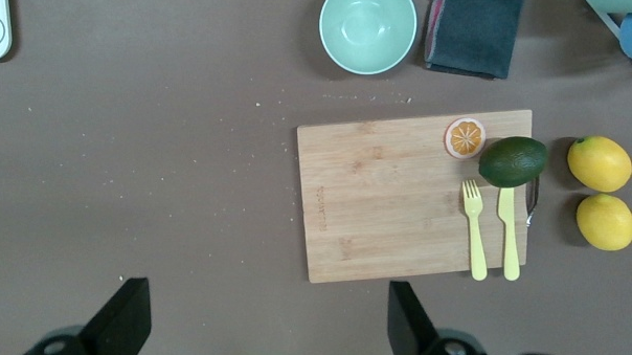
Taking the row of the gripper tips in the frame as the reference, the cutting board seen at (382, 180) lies above it.
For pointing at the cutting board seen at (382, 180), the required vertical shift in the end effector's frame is down.
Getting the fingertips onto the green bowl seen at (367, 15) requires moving 10.4 cm to the right, 18.4 cm up and 39.2 cm forward.
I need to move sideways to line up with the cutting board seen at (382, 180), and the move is 13.2 cm to the right.
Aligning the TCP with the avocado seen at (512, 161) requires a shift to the right.
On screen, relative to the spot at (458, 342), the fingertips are higher.
